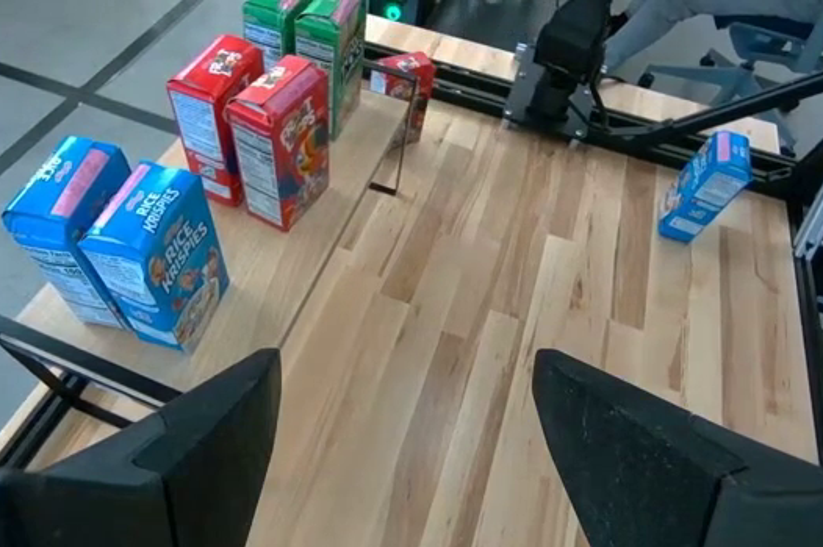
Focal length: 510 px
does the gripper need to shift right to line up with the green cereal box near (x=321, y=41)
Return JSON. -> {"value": false}
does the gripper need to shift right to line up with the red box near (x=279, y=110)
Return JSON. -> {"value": false}
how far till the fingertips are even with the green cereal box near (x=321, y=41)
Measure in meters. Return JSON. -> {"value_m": 0.381}
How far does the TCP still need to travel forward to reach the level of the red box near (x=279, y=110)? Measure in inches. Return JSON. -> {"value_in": 11.0}
